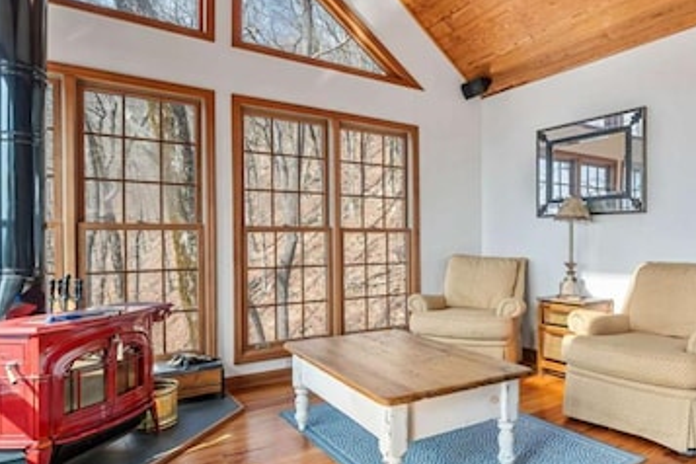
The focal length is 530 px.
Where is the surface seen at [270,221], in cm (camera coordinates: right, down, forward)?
(-56, -8, 435)

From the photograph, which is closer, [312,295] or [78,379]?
[78,379]

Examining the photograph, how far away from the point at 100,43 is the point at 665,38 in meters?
3.77

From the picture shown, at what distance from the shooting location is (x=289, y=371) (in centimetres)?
426

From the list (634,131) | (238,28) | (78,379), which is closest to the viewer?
(78,379)

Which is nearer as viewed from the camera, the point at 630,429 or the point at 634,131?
the point at 630,429

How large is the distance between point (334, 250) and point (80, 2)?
92.1 inches

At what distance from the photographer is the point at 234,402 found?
363 cm

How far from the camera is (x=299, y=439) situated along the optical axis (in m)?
2.98

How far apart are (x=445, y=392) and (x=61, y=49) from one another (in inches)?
124

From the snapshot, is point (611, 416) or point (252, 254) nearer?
point (611, 416)

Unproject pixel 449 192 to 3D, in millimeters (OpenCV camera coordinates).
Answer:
(1004, -385, 5017)

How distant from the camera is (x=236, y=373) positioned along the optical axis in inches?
162

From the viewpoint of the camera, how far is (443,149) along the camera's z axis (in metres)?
5.01

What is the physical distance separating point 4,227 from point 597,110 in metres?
3.78

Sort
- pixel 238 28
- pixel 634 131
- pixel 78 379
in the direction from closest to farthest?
pixel 78 379 < pixel 634 131 < pixel 238 28

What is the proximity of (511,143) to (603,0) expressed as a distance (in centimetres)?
156

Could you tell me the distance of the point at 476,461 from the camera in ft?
8.13

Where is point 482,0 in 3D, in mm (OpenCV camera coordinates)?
(1109, -1870, 4187)

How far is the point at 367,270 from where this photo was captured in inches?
186

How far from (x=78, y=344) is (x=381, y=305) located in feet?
8.77

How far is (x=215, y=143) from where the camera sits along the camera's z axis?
13.3ft

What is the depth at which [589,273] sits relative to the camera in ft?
13.0
